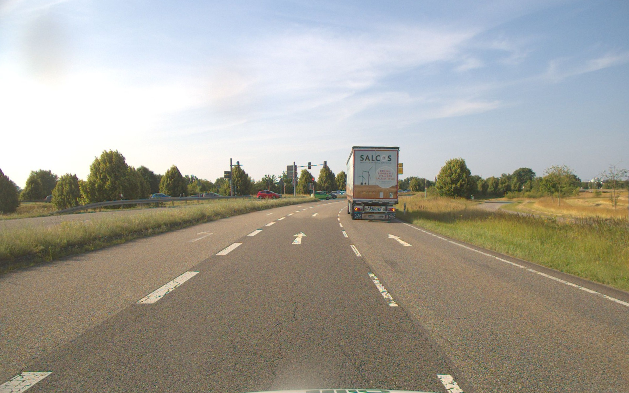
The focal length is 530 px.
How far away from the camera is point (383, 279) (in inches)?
378

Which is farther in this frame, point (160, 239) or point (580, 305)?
point (160, 239)

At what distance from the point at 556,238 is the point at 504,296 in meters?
9.19

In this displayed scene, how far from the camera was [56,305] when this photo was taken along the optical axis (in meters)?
7.22

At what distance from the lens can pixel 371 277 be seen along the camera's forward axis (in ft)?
32.3

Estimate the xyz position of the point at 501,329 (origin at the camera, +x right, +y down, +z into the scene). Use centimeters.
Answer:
(210, 150, 611)

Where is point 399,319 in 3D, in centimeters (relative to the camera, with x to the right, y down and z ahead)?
(99, 148, 653)

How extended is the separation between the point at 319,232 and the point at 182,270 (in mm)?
10990

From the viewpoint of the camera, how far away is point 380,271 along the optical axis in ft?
34.7

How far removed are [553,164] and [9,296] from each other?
56679 mm

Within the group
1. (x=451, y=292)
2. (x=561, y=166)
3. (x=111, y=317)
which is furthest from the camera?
(x=561, y=166)

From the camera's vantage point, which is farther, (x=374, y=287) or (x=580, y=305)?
(x=374, y=287)

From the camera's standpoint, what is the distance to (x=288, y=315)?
6.71 metres

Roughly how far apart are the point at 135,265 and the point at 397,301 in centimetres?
617

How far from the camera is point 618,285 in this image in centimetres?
916

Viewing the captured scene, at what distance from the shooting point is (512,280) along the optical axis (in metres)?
9.70

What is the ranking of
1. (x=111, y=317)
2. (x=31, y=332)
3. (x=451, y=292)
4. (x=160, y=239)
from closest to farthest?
1. (x=31, y=332)
2. (x=111, y=317)
3. (x=451, y=292)
4. (x=160, y=239)

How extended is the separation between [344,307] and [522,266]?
19.7 ft

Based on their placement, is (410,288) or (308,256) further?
(308,256)

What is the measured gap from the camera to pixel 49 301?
7.46 meters

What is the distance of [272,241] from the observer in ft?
56.3

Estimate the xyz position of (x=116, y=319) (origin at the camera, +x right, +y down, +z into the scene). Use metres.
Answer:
(-2.50, 1.48, 6.49)

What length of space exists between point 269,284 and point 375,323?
308 centimetres
